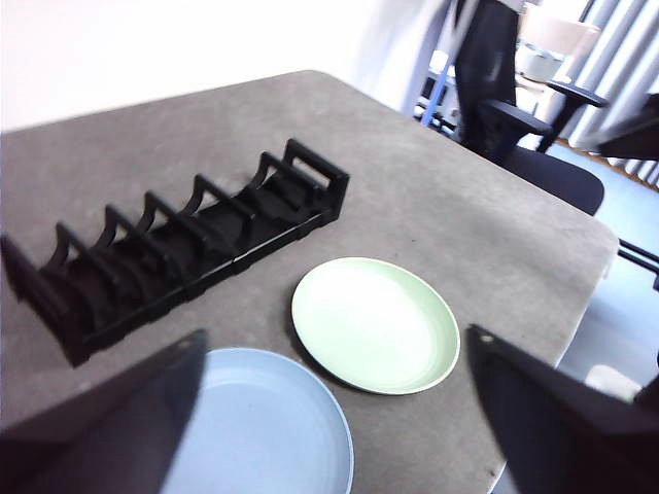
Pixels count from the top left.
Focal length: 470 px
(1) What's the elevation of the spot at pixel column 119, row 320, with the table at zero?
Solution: 21 mm
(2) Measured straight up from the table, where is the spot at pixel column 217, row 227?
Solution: 22 mm
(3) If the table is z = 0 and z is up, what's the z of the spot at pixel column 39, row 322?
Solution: 0 mm
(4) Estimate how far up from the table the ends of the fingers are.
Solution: 314 mm
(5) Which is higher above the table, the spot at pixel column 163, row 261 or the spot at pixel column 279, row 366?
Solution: The spot at pixel column 163, row 261
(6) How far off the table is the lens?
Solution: 418 mm
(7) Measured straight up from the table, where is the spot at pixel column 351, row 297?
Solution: 0 mm
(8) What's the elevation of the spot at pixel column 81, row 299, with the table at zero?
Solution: 25 mm
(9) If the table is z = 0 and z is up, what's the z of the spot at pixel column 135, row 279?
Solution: 29 mm
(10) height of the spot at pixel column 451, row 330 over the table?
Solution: 16 mm
